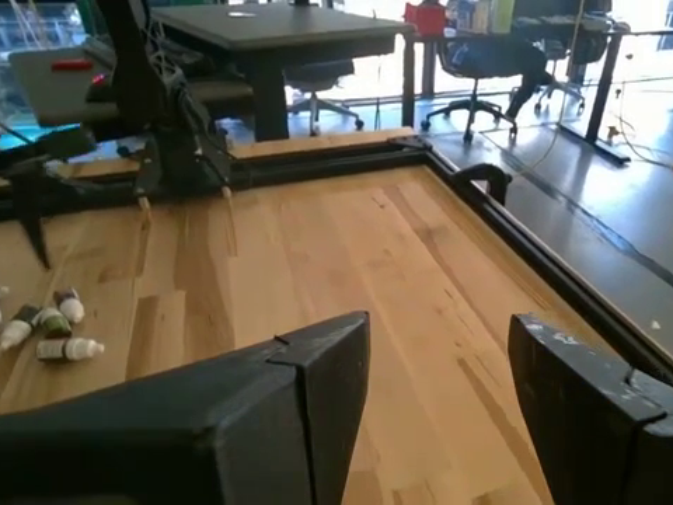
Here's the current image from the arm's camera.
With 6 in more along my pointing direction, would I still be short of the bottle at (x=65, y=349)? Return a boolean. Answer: true
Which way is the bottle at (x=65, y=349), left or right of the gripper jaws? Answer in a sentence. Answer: The side of the gripper that the bottle at (x=65, y=349) is on is the left.
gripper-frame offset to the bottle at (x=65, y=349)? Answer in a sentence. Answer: In the tool frame, the offset from the fingertips to the bottle at (x=65, y=349) is 11.6 in left, 6.0 in down and 8.9 in forward.
